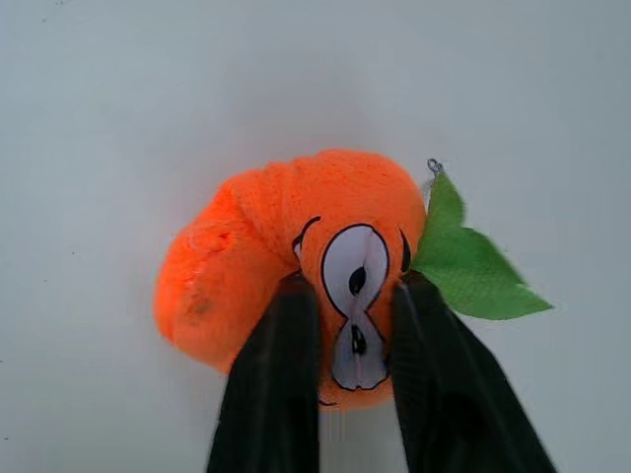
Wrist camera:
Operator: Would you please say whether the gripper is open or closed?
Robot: The gripper is closed on the toy, with its dark fingers pinching it.
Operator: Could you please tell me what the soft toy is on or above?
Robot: A plain, pale surface.
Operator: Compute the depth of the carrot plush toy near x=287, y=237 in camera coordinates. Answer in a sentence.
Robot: The carrot plush toy near x=287, y=237 appears at a camera distance of 94 millimeters.
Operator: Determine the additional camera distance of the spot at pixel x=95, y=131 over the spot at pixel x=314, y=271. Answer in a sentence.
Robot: The front-to-back separation from the spot at pixel x=314, y=271 back to the spot at pixel x=95, y=131 is 41 millimeters.
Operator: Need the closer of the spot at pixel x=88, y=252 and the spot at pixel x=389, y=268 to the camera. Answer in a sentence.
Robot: Of the spot at pixel x=88, y=252 and the spot at pixel x=389, y=268, the camera is closer to the spot at pixel x=389, y=268.
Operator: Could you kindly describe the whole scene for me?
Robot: A bright orange plush toy with a printed cartoon face and a green leaf-shaped piece is in view against a plain, pale background. Two dark gripper fingers reach in from the bottom of the photo and squeeze the toy, making its face look folded.
